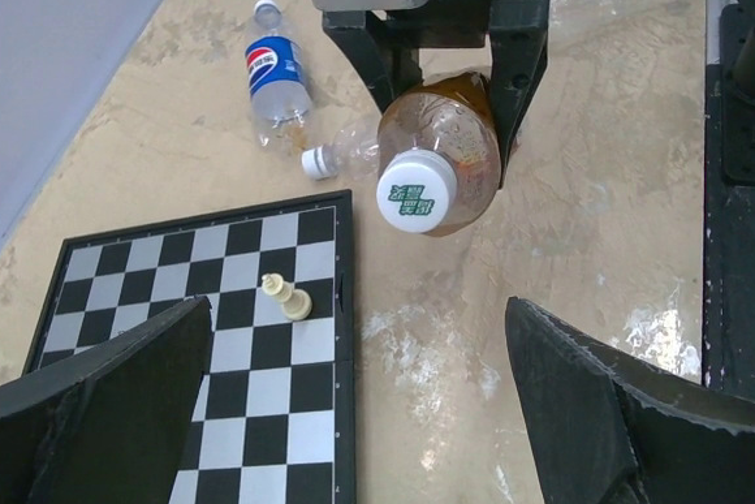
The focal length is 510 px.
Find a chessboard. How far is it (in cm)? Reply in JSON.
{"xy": [267, 468], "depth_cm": 36.6}
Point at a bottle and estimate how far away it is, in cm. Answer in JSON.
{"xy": [281, 103], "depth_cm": 50.6}
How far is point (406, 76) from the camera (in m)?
0.27
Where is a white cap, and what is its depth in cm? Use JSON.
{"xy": [418, 185], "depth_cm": 19.2}
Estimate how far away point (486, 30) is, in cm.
24.4
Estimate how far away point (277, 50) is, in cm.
54.0
